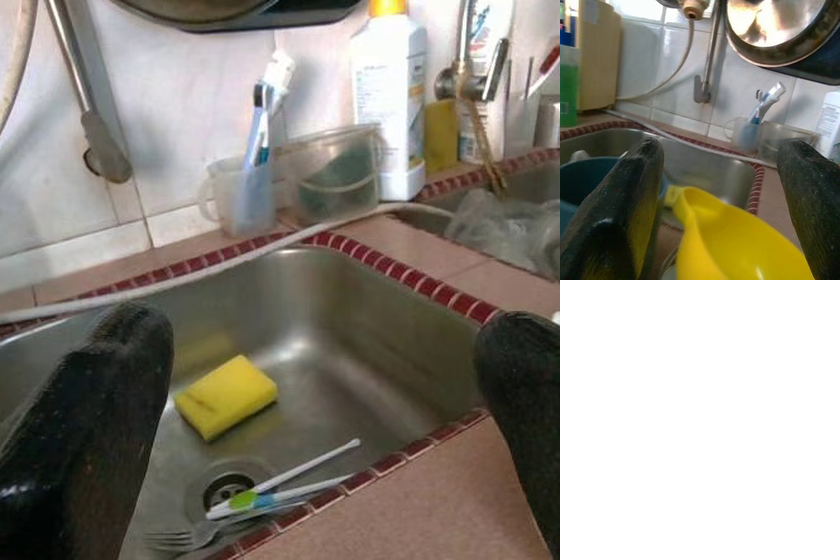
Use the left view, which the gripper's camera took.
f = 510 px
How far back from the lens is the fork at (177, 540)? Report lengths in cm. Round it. I'd say 43 cm.
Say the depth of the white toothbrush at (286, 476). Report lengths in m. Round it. It's roughly 0.47 m from the lens.
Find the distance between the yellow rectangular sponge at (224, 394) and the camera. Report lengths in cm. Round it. About 54 cm from the camera.
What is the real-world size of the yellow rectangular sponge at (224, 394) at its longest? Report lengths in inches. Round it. close to 4 in
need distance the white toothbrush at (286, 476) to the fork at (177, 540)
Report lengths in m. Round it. Roughly 0.11 m.
